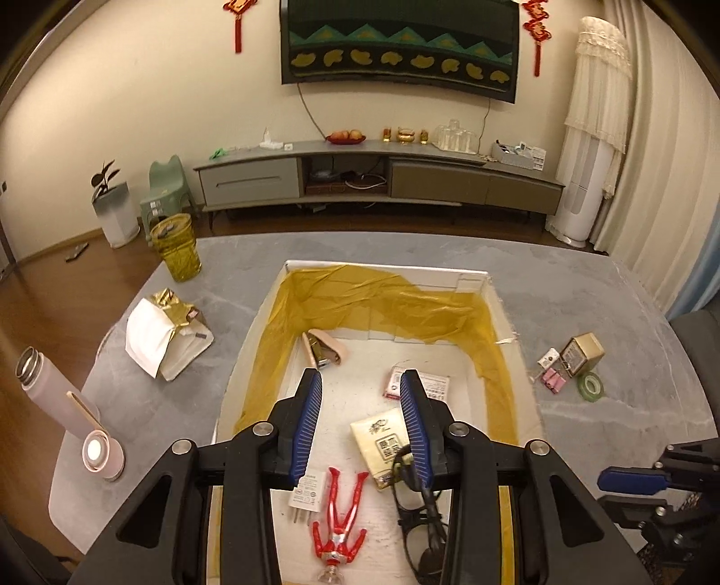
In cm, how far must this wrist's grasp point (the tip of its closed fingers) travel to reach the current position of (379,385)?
19.2

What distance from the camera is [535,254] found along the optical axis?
0.546 metres

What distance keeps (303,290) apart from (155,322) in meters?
0.215

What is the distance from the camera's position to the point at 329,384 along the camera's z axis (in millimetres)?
313

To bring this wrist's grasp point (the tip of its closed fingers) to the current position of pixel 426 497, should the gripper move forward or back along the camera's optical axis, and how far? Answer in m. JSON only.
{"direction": "forward", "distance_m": 0.057}

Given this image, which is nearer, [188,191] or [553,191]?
[553,191]

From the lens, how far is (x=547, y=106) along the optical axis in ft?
4.027

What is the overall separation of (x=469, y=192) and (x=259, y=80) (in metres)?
1.442

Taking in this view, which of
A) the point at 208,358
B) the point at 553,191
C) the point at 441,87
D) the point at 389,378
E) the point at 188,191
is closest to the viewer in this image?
the point at 389,378

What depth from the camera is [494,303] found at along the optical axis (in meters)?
0.253

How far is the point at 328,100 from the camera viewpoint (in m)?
1.322

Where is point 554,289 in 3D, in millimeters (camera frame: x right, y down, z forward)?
(388, -33, 453)

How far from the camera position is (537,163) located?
1.466 meters

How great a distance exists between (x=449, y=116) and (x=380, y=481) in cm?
188.1

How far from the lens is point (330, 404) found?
0.294 metres

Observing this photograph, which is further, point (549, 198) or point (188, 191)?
point (188, 191)

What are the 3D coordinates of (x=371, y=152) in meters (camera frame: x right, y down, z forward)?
(0.059, -0.797, 1.287)

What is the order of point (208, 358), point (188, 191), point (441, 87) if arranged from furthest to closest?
point (188, 191) > point (441, 87) > point (208, 358)

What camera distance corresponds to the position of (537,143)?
1443 millimetres

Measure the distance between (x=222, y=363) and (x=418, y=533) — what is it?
307 mm

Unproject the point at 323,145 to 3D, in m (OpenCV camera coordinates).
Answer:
(-0.207, -0.916, 1.386)

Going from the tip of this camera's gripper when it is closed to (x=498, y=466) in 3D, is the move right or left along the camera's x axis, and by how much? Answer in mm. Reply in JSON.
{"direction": "right", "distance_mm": 39}

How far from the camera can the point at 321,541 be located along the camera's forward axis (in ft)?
0.594

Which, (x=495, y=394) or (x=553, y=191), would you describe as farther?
(x=553, y=191)

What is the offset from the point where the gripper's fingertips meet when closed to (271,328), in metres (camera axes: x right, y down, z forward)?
(-0.086, -0.013, 0.129)

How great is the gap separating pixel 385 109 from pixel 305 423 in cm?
179.5

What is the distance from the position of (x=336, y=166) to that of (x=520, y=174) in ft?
3.780
